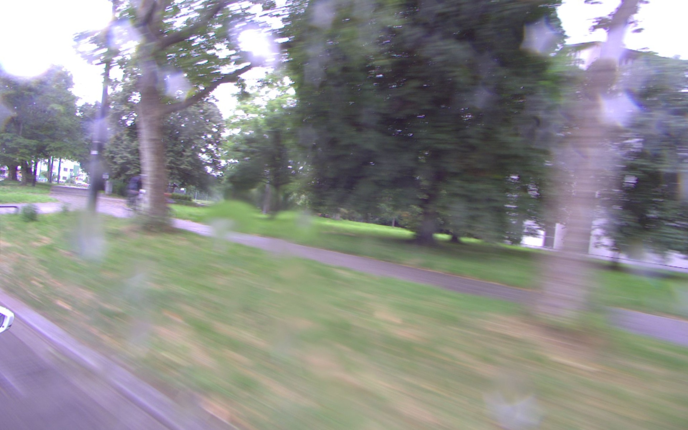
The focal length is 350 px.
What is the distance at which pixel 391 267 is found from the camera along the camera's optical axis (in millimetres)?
8878

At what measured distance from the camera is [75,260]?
611 centimetres

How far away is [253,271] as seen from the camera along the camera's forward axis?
6.36 meters

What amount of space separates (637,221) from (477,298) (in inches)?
554

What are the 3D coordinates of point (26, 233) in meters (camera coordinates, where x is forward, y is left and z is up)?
(8.16, 7.36, -0.20)

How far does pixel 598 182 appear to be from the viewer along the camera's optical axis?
3.93 metres

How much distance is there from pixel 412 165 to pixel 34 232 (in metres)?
10.5

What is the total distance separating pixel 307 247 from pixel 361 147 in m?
3.73

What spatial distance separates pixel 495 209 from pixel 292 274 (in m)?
8.22

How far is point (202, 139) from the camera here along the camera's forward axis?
33.8 metres

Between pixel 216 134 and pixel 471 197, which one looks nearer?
pixel 471 197

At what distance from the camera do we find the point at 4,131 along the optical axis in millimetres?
29599

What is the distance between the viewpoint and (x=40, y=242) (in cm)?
740

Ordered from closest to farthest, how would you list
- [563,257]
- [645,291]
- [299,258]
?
1. [563,257]
2. [299,258]
3. [645,291]

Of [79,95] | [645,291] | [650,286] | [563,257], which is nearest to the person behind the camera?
[563,257]

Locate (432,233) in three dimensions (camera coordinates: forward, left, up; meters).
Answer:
(17.17, -4.22, -0.39)

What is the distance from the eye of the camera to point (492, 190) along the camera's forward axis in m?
11.6

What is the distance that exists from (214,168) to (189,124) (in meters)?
5.78

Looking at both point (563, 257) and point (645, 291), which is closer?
point (563, 257)

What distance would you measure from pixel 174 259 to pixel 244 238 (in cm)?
479

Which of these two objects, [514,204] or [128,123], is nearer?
[514,204]

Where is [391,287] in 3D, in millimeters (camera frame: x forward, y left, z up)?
(6084, -790, -1039)

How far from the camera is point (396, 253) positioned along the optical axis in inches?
428
